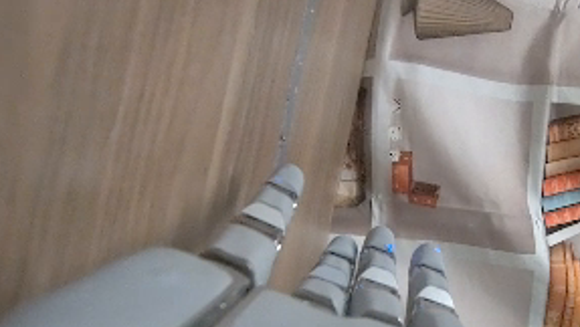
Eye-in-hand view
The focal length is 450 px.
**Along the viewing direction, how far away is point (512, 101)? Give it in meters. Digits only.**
0.500

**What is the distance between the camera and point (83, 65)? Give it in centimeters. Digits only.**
11.7

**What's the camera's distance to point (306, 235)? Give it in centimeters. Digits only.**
38.7

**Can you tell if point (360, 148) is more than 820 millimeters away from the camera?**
no

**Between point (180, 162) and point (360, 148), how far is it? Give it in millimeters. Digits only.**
380

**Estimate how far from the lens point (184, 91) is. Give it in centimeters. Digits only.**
15.9

